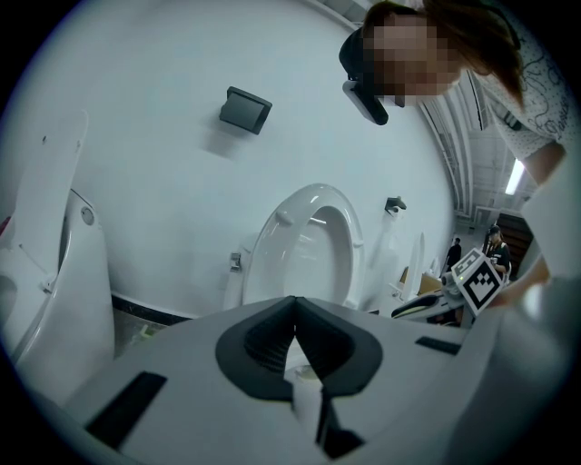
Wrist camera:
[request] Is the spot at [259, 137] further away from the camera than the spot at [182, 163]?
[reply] Yep
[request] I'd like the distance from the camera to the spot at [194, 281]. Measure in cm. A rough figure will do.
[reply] Approx. 52 centimeters
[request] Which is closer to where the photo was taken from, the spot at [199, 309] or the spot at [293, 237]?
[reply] The spot at [293, 237]
